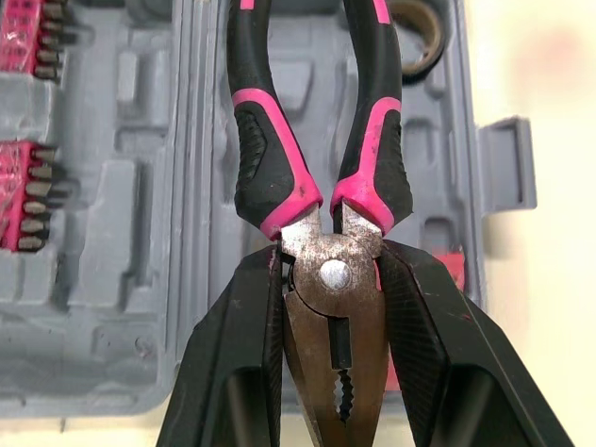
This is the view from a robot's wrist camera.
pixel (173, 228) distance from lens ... 15.2 cm.
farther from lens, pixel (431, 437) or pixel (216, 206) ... Pixel (216, 206).
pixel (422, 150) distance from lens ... 17.5 cm.
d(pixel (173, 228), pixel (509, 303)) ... 15.8 cm.
